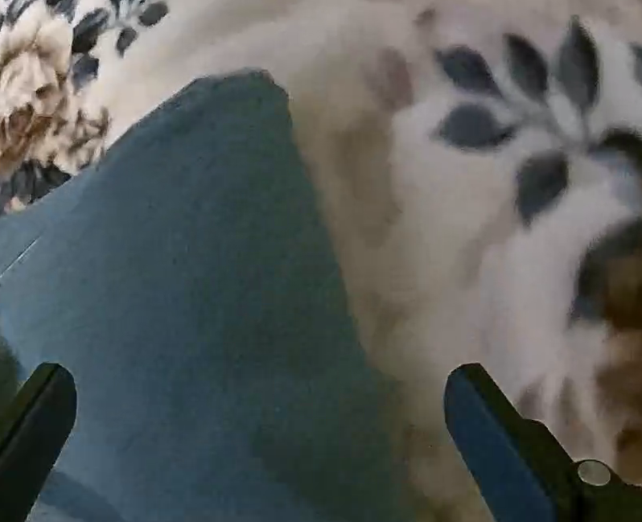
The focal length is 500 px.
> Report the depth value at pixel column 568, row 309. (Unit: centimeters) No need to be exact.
Approximately 16 cm.
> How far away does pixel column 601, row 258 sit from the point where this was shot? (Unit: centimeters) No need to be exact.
Approximately 15 cm.
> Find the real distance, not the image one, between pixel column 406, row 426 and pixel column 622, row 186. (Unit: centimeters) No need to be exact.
It comes to 12 cm.
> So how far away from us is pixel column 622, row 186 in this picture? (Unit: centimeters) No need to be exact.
Somewhere near 15 cm.
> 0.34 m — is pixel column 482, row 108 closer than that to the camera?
yes
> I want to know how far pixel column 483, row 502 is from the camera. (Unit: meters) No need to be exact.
It's roughly 0.17 m from the lens.
